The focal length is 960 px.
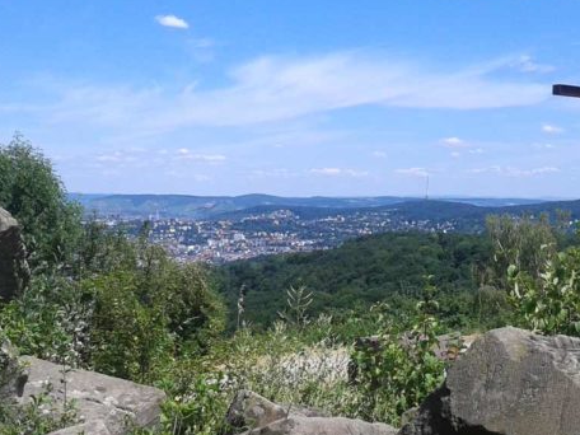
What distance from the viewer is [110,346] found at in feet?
32.8

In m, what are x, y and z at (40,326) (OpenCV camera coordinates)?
(-2.47, 1.08, 9.41)

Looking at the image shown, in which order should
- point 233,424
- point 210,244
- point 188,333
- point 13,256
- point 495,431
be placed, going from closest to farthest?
point 495,431 → point 233,424 → point 13,256 → point 188,333 → point 210,244

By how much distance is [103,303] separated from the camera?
1063 centimetres

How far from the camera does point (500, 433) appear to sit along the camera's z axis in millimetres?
4136

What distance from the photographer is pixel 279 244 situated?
47.3m

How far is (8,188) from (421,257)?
1534 centimetres

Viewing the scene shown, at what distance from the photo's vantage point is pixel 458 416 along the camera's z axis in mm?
4292

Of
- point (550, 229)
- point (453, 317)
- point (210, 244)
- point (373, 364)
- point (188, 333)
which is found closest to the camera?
point (373, 364)

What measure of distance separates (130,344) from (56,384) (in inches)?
105

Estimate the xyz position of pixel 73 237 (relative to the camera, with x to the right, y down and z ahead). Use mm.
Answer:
(-4597, 422, 20288)

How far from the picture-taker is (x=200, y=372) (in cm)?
809

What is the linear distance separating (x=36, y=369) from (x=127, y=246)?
13.1 metres

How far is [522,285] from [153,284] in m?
8.37

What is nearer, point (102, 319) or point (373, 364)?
point (373, 364)

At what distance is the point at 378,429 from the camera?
18.7 ft

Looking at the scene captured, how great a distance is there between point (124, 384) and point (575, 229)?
4.01 metres

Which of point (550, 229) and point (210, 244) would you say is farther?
point (210, 244)

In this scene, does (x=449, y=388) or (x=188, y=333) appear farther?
(x=188, y=333)

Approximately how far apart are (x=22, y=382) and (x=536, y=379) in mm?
4262

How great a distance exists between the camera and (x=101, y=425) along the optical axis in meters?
6.21

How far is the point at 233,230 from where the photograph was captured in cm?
5128

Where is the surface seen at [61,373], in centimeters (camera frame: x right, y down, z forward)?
(-185, 126, 769)
